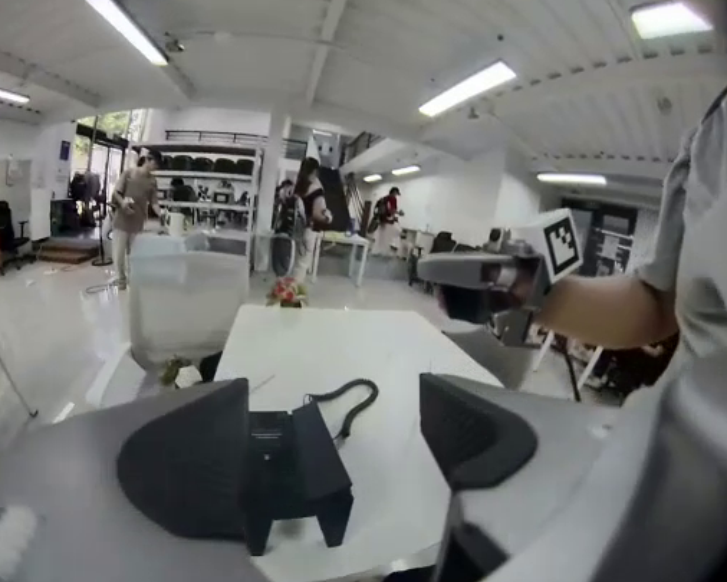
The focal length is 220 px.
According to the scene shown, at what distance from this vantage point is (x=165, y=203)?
83.52 inches

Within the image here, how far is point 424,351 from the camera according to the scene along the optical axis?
2.135 ft

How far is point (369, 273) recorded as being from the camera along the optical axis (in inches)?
156.53

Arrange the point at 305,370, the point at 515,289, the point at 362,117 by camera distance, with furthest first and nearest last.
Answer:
the point at 362,117 > the point at 305,370 > the point at 515,289

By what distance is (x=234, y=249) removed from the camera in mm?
2920

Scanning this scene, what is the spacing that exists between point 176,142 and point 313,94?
2030mm

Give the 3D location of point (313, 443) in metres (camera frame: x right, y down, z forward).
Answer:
(-0.063, 0.215, 0.266)

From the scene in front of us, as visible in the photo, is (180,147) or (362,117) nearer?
(180,147)

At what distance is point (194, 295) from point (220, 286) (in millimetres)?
107

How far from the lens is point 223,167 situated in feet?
7.478

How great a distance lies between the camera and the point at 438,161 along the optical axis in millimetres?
4287

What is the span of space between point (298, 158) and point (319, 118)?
5919 mm

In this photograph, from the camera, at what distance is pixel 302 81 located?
82.11 inches

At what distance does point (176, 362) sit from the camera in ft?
2.030

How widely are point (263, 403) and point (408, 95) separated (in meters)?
3.497

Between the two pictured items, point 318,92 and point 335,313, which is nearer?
point 335,313

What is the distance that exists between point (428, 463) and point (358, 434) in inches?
5.18

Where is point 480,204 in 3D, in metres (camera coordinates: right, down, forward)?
(2.060, -1.448, 3.429)

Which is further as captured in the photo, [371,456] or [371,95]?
[371,95]

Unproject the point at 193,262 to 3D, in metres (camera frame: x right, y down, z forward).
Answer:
(-0.640, -0.102, 0.664)

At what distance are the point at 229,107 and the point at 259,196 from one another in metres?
1.603

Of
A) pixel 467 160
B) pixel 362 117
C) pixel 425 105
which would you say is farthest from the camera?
pixel 467 160

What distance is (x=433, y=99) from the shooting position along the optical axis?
5.750 ft
